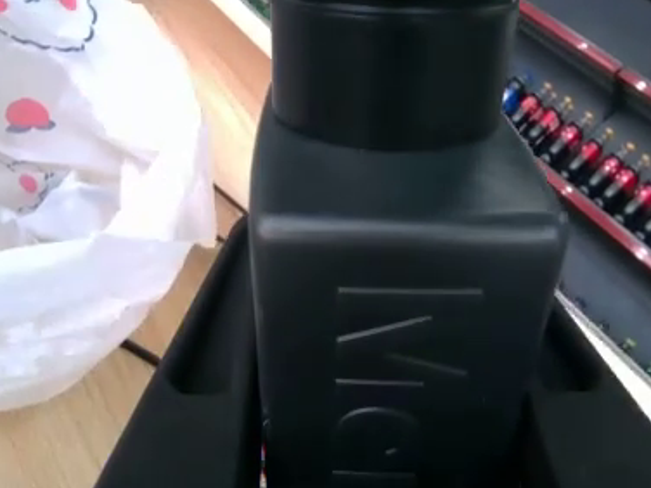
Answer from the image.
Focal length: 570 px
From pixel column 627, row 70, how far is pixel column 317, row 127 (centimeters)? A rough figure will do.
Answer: 216 centimeters
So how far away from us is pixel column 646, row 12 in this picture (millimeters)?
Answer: 2138 millimeters
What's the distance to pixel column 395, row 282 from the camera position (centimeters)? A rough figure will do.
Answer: 6 centimeters
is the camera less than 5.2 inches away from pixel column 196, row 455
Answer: Yes
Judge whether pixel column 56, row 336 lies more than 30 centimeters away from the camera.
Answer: No
